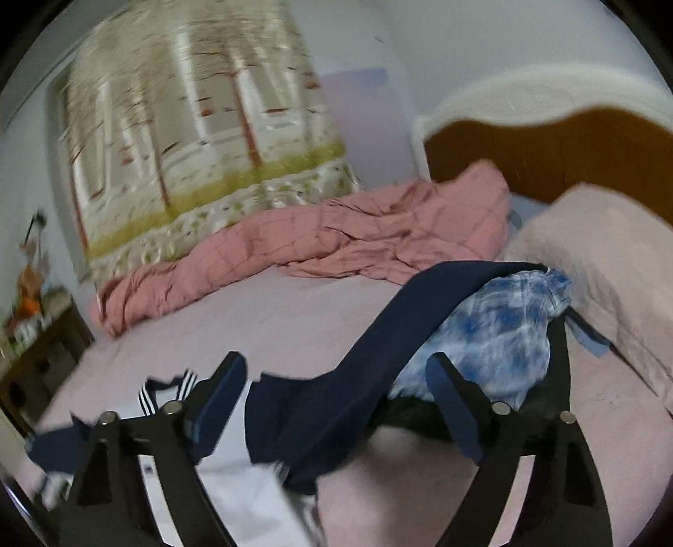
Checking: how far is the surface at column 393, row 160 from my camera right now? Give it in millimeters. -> Approximately 1256 millimeters.
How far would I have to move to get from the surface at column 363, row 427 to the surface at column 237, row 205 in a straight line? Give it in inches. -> My estimate is 42.0 inches.
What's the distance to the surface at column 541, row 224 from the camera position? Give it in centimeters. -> It's about 35.8 centimeters away.
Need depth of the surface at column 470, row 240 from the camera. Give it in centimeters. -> Looks like 49.4 centimeters.
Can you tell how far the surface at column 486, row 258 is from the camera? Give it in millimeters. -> The camera is 479 millimeters from the surface at column 486, row 258.
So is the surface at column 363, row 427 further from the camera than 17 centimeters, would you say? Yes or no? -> Yes
